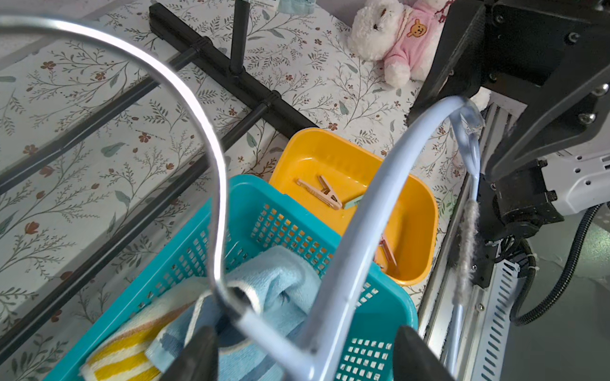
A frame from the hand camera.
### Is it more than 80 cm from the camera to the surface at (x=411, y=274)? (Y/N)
N

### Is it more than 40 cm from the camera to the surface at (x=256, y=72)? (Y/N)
Y

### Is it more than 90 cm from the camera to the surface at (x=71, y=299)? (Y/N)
N

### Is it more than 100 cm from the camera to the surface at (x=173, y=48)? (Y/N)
N

